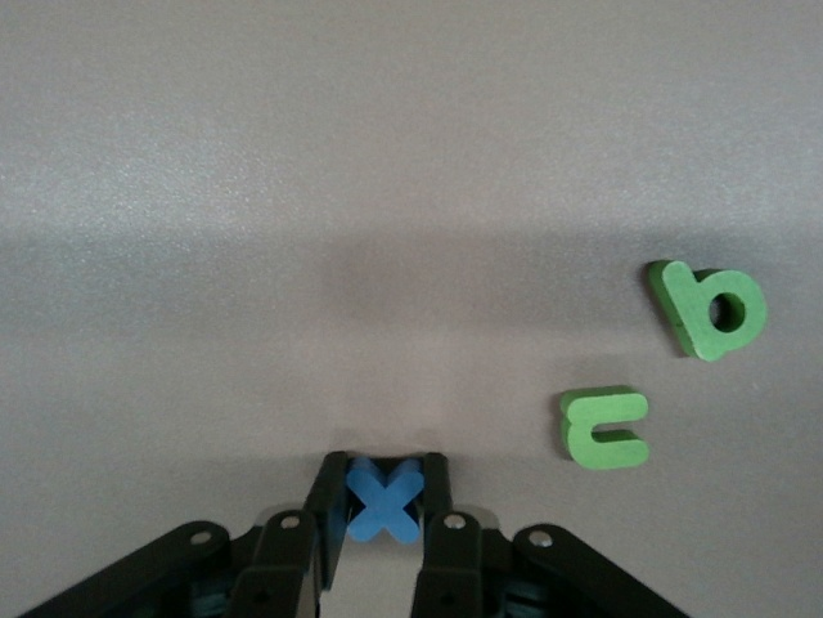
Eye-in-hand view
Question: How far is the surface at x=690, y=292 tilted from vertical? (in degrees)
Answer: 88 degrees

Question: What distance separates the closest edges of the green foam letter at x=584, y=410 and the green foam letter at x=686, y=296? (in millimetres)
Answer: 18 millimeters

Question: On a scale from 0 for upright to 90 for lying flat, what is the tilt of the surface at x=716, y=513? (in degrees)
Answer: 90 degrees

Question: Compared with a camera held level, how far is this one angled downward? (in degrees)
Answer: 82 degrees

